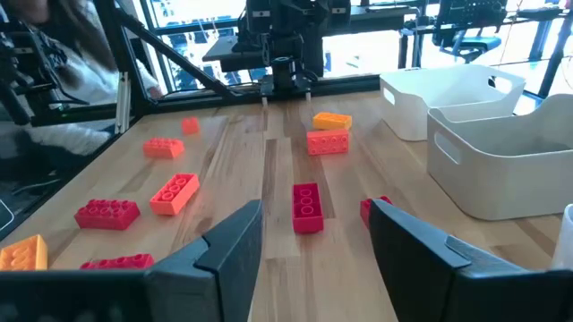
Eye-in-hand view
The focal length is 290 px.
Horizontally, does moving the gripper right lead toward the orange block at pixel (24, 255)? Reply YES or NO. NO.
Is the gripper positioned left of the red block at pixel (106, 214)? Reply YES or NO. NO.
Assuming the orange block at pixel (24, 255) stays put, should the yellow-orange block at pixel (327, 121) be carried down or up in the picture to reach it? down
